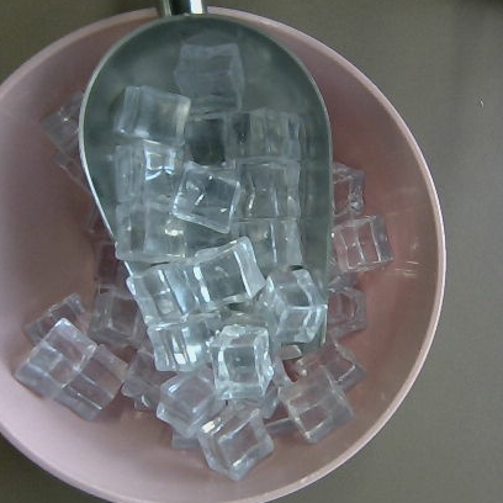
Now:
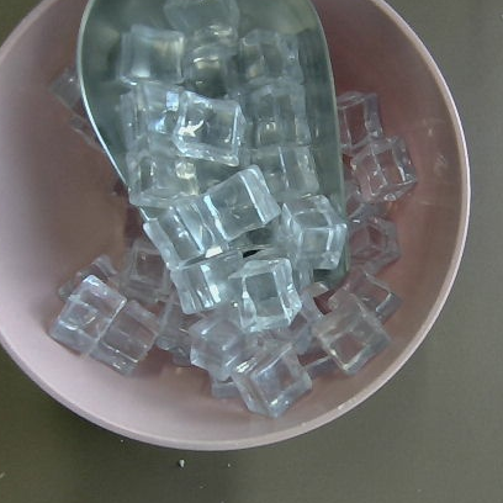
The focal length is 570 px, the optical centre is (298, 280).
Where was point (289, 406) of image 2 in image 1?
[250, 468]
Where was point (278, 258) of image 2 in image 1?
[256, 327]
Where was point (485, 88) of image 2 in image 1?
[457, 167]
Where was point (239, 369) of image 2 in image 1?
[205, 429]
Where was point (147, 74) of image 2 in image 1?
[147, 133]
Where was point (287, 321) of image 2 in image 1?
[260, 389]
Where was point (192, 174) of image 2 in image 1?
[180, 231]
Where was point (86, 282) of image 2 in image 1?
[58, 326]
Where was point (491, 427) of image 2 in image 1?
[428, 487]
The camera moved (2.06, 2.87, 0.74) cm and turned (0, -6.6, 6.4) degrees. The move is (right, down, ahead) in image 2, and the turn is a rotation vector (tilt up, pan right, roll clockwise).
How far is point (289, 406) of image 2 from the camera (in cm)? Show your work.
In image 1: (250, 468)
Lens distortion: small
With the camera's turn undone = (250, 468) rotated by (0, 6.6, -6.4) degrees = (337, 468)
Shift in y = 468 - 406 = 62 px
Pixels from centre = 468 - 280 = 188 px
Depth = (focal length · move down - pixels from centre · move ahead) / shift = (570 · 2.87 - 188 · 0.74) / 62 = (1635.9 - 139.12) / 62 = 1496.78 / 62 = 24.1 cm
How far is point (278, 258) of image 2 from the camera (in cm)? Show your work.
In image 1: (256, 327)
Lens distortion: small
With the camera's turn undone = (256, 327) rotated by (0, 6.6, -6.4) degrees = (327, 328)
Shift in y = 328 - 258 = 70 px
Pixels from centre = 328 - 280 = 48 px
Depth = (focal length · move down - pixels from centre · move ahead) / shift = (570 · 2.87 - 48 · 0.74) / 70 = (1635.9 - 35.52) / 70 = 1600.38 / 70 = 22.9 cm
